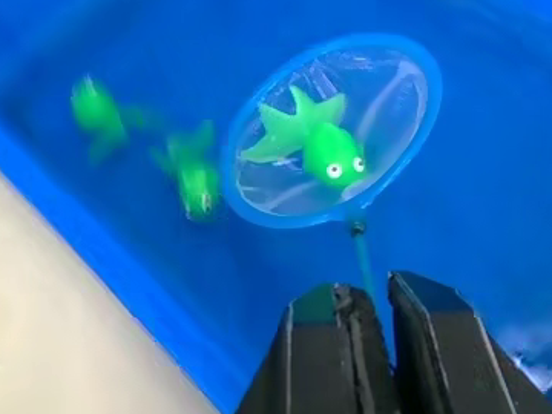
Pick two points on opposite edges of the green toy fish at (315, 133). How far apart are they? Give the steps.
Real span ≈ 3.4 cm
Edges: (259, 116), (362, 148)
Span in the image = √((362 - 259)² + (148 - 116)²) = 108 px
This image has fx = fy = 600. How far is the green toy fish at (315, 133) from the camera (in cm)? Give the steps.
Distance = focal length · real span / span in the image = 600 · 3.4 / 108 = 18.9 cm
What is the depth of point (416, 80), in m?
0.19
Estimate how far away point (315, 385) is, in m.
0.07
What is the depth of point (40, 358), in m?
0.26
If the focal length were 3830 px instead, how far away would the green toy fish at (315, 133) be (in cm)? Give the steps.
Distance = focal length · real span / span in the image = 3830 · 3.4 / 108 = 120.6 cm
